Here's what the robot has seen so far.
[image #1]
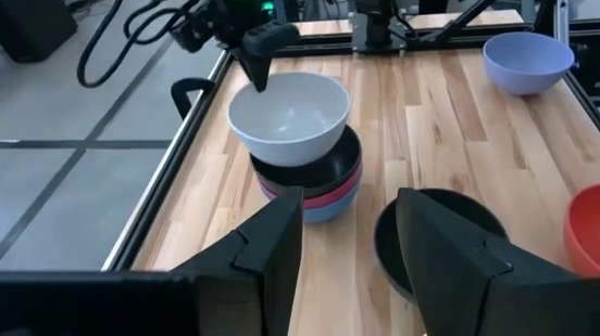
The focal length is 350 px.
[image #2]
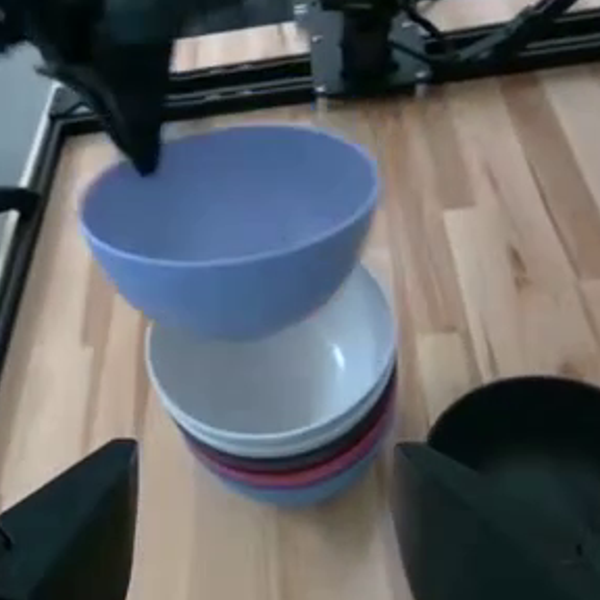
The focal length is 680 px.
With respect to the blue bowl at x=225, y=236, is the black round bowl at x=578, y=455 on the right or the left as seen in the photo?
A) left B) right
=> B)
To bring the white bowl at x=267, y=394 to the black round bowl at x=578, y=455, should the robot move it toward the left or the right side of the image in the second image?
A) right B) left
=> A)
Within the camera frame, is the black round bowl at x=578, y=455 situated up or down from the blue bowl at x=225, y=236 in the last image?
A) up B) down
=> B)
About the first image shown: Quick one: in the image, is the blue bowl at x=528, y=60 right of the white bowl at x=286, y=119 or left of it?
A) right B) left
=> A)
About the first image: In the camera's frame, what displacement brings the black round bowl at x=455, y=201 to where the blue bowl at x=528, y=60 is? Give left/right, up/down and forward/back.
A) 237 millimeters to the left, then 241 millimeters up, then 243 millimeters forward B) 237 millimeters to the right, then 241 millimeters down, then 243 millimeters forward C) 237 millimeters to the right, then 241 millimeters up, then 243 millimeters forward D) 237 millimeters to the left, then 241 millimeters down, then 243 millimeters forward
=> C)
